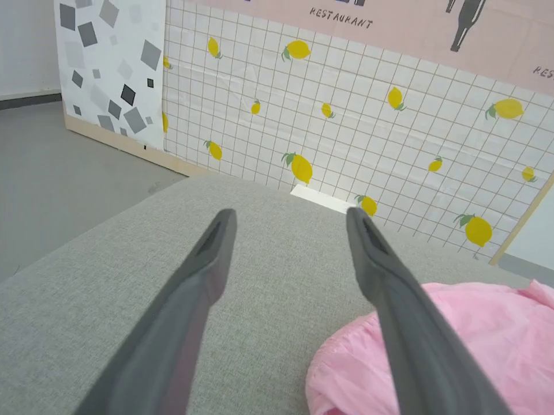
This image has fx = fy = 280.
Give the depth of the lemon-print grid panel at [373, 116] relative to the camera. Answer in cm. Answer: 85.0
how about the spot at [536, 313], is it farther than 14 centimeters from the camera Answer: Yes
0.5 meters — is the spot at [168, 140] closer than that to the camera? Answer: No
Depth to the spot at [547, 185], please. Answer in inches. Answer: 30.1
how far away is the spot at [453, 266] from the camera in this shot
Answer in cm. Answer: 40.0
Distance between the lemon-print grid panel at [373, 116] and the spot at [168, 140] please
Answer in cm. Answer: 79.7
